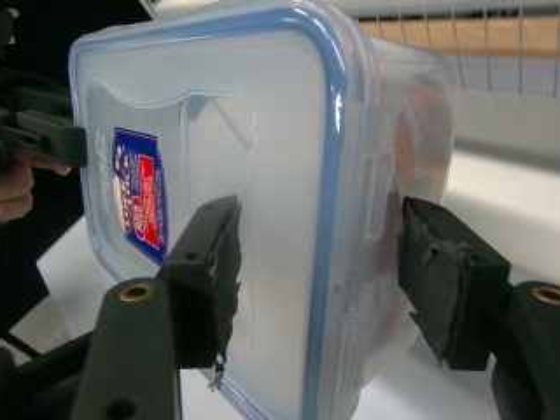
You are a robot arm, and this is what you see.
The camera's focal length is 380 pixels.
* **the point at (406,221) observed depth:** 0.10 meters
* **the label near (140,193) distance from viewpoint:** 0.18 meters
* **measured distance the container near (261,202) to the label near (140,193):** 0.10 meters
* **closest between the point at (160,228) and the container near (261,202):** the container near (261,202)
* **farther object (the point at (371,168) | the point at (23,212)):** the point at (23,212)
